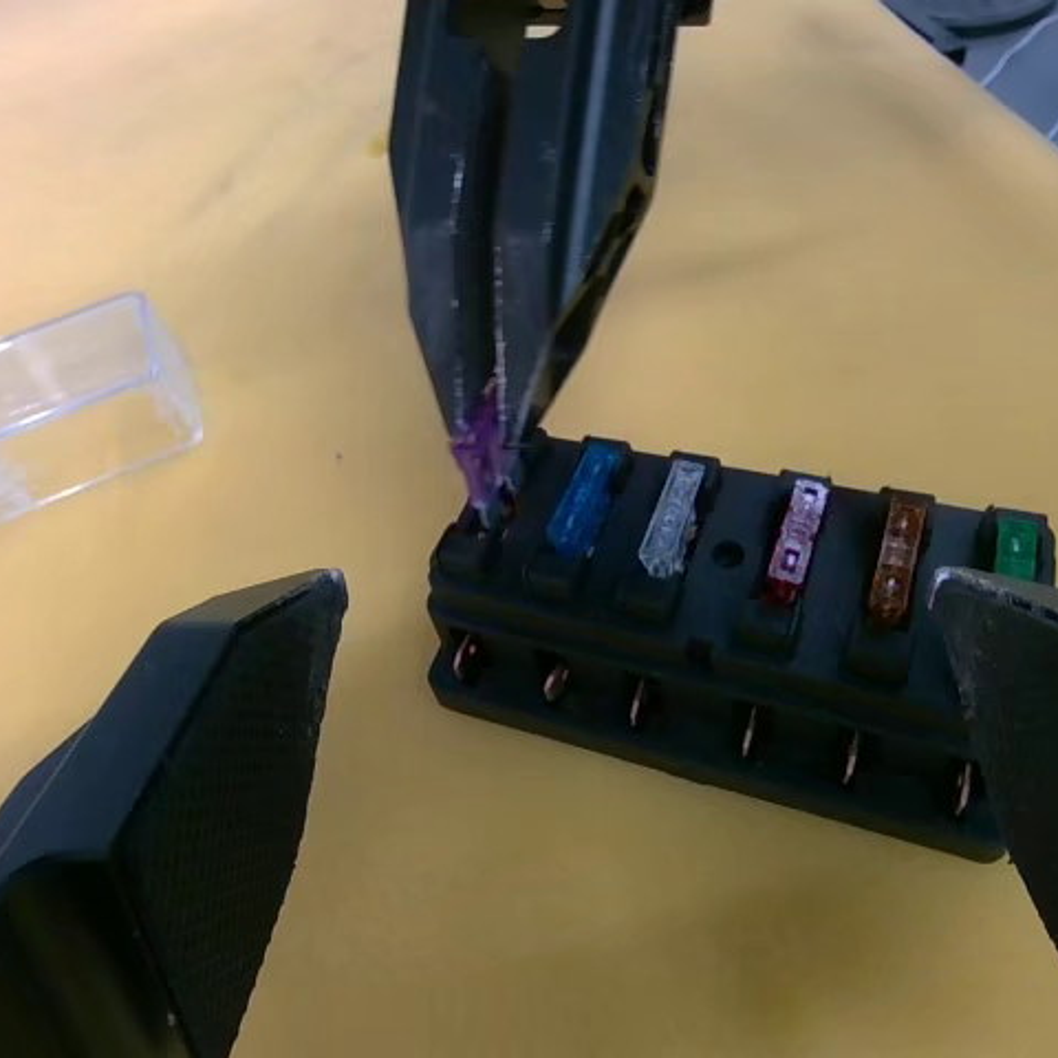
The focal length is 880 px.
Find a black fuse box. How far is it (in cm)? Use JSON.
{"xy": [816, 710], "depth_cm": 12.3}
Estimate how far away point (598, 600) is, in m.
0.134
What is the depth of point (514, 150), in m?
0.101
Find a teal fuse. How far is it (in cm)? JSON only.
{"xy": [571, 530], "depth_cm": 13.6}
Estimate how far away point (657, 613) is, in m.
0.129
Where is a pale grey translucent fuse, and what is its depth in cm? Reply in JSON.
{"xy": [675, 516], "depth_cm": 13.7}
